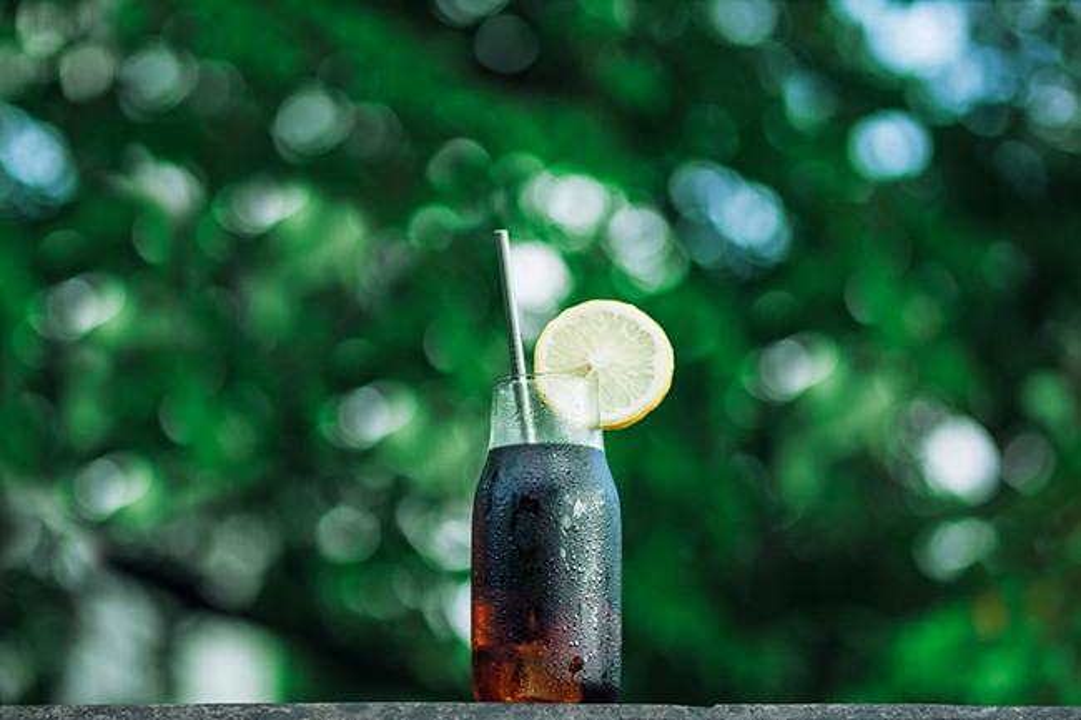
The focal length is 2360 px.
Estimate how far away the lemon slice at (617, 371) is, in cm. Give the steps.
Edge pixels: (556, 316), (661, 402)
True span ≈ 7.0 cm
Span in pixels = √((661 − 556)² + (402 − 316)²) = 136 px
Distance = focal length × true span ÷ span in pixels = 2360 × 7.0 ÷ 136 = 121.5 cm
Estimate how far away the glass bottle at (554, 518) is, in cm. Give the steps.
Edge pixels: (546, 377), (546, 703)
True span ≈ 15.4 cm
Span in pixels = 703 − 377 = 326 px
Distance = focal length × true span ÷ span in pixels = 2360 × 15.4 ÷ 326 = 111.5 cm
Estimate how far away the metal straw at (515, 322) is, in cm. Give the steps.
Edge pixels: (502, 229), (528, 439)
True span ≈ 10.5 cm
Span in pixels = √((528 − 502)² + (439 − 229)²) = 212 px
Distance = focal length × true span ÷ span in pixels = 2360 × 10.5 ÷ 212 = 116.9 cm
